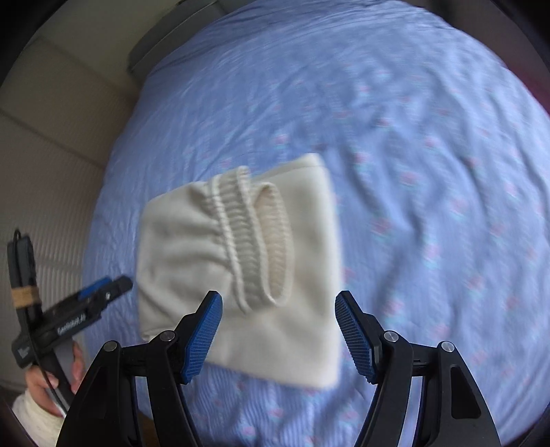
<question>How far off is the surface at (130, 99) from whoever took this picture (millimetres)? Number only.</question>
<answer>1481</answer>
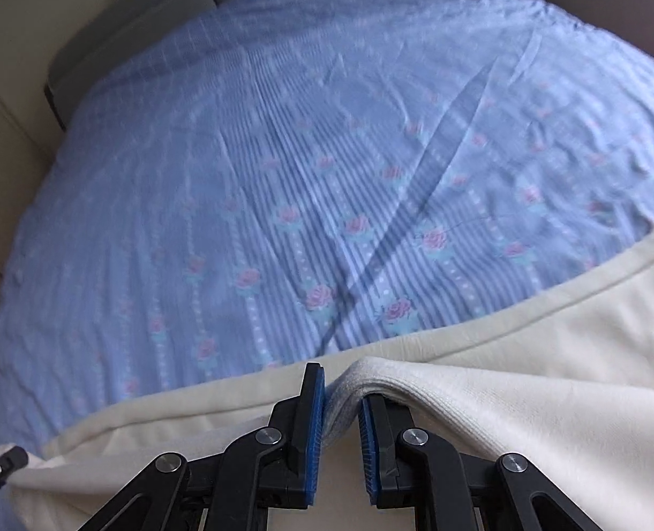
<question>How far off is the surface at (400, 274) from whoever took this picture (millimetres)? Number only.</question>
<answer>242</answer>
